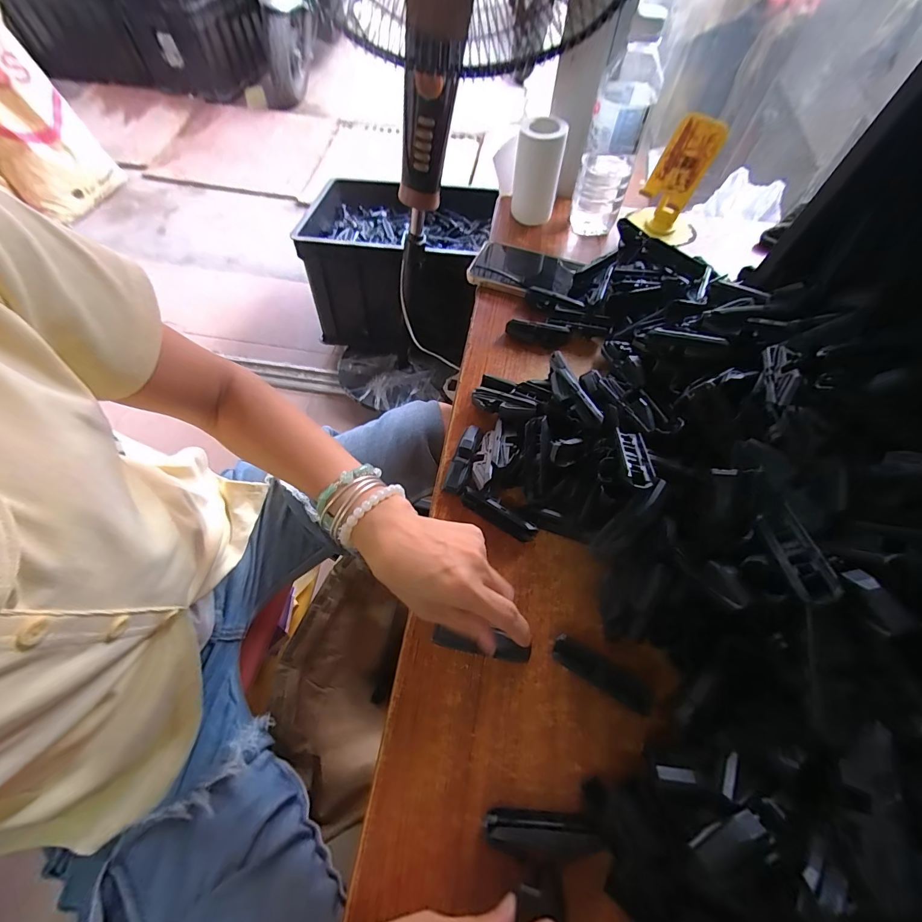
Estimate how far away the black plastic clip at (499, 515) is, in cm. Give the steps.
Endpoints: (463, 492), (534, 537)
Physical size ≈ 7.5 cm
Size in pixels = √((534 - 463)² + (537 - 492)²) = 84 px
Focal length ≈ 400 px
Depth = focal length · physical size / size in pixels = 400 · 7.5 / 84 = 35.7 cm
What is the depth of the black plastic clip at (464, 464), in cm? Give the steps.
Endpoints: (474, 425), (452, 494)
Physical size ≈ 6.9 cm
Size in pixels = √((474 - 452)² + (494 - 425)²) = 72 px
Depth = focal length · physical size / size in pixels = 400 · 6.9 / 72 = 38.3 cm
